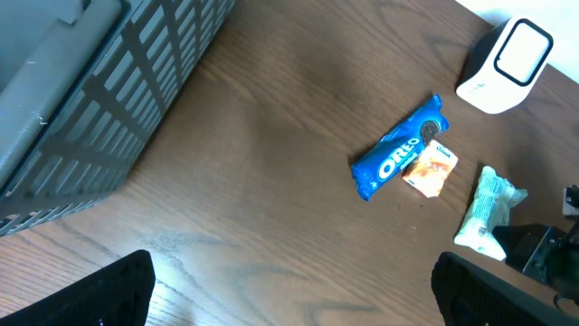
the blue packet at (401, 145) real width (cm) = 5.4
